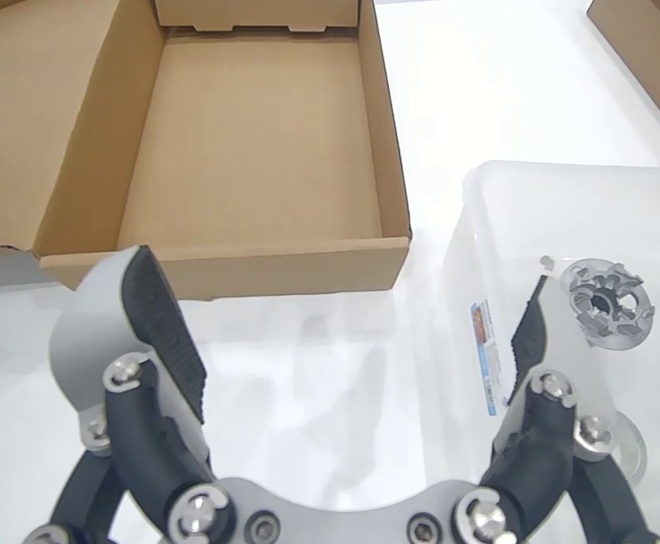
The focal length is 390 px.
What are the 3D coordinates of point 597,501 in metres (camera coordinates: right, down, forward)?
(0.053, 0.046, 0.076)

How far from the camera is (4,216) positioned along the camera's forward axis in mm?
232

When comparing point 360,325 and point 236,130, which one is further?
point 236,130

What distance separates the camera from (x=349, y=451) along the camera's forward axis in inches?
9.56

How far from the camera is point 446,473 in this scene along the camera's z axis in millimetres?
239

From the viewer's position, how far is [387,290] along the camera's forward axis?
0.286m

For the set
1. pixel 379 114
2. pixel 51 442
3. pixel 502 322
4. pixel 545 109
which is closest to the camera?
pixel 502 322

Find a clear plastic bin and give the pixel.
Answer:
(473, 212)

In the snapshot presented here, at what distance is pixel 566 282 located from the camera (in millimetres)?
237

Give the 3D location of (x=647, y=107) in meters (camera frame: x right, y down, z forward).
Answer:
(0.324, -0.167, 0.382)

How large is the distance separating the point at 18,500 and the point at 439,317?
295mm

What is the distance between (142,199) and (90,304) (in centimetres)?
25.5

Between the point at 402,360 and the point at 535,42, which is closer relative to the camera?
the point at 402,360

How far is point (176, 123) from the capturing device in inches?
13.65

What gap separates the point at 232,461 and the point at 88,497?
174 mm

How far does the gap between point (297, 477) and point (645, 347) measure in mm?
261

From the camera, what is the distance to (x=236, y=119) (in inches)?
13.80

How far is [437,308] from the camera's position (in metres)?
0.283
